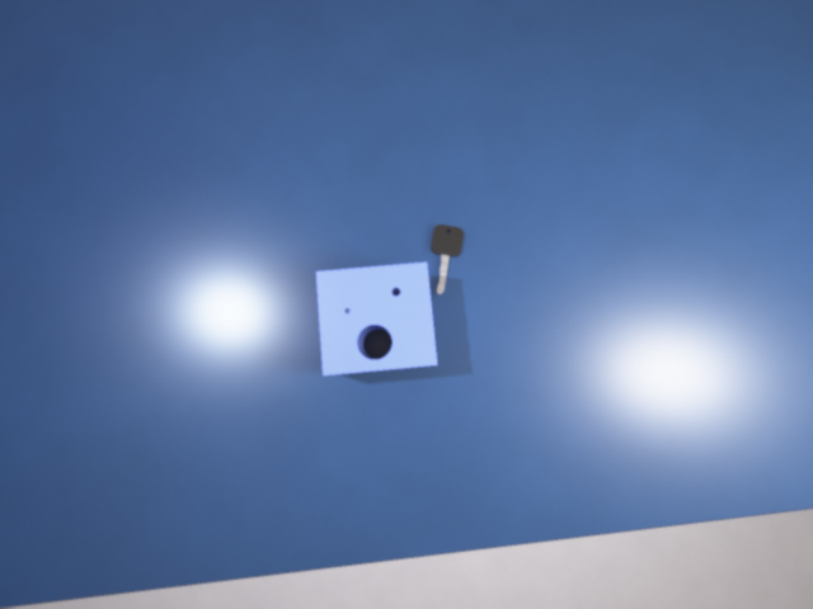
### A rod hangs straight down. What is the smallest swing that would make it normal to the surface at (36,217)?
0 degrees

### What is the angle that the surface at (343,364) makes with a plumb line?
90 degrees

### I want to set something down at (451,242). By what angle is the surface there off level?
0 degrees

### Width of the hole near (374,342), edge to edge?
2.5 cm

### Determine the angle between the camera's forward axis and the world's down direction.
7 degrees

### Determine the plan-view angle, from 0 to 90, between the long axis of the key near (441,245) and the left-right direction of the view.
81 degrees

